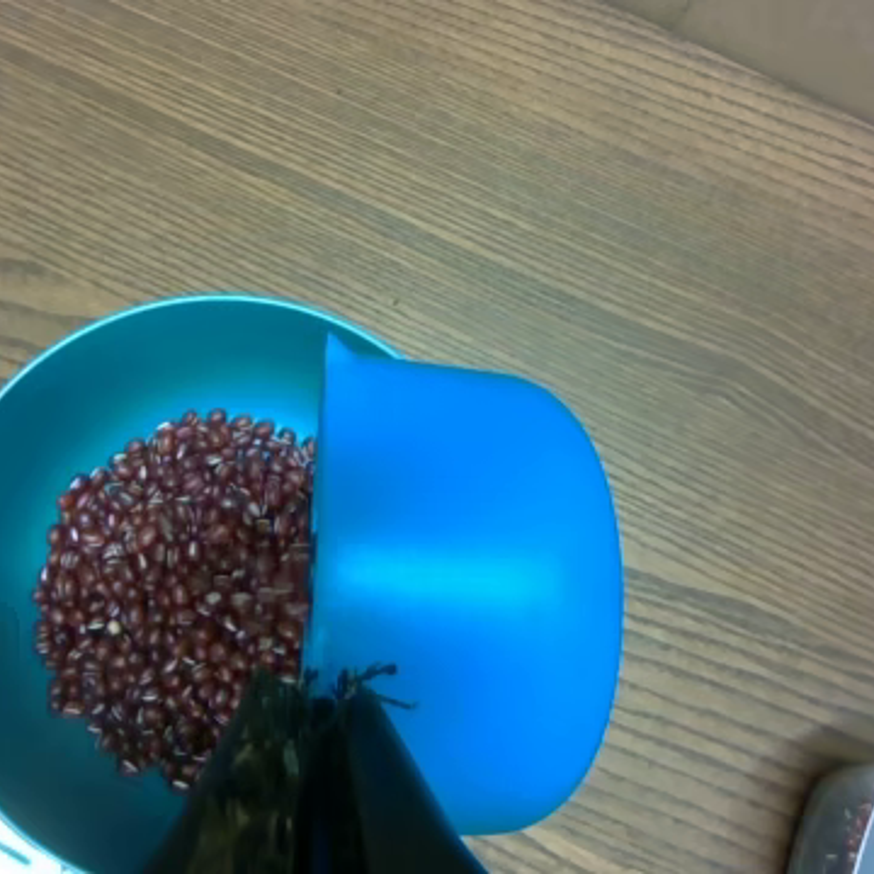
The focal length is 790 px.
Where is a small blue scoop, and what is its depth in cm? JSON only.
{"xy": [469, 569], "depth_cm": 10.6}
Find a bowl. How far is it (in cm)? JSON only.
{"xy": [222, 350], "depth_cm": 25.9}
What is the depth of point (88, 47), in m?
0.36
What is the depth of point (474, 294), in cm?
35.3
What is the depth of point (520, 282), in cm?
35.6
